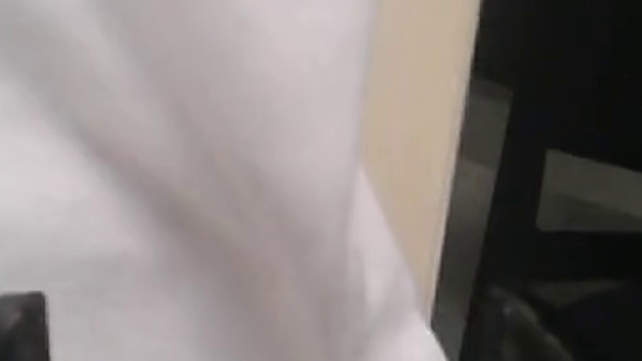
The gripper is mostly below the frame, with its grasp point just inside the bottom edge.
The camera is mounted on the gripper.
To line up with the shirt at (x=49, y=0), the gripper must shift left.
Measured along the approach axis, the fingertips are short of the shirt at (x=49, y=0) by 2.4 cm.
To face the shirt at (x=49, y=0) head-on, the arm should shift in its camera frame up.
